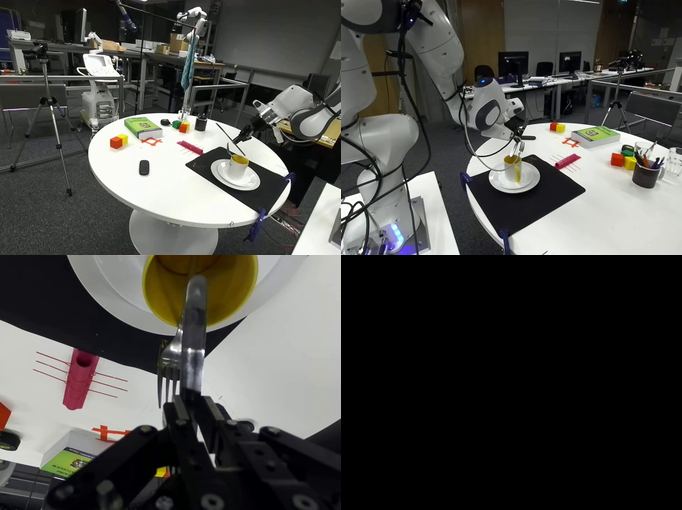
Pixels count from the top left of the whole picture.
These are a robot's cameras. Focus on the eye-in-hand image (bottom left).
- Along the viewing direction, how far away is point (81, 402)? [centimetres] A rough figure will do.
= 51
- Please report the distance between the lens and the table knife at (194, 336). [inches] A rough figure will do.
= 6
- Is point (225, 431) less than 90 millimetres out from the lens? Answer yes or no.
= no
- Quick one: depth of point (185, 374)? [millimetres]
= 164
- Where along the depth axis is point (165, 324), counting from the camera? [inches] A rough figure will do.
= 12
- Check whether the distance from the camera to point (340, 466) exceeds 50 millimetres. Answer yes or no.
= yes
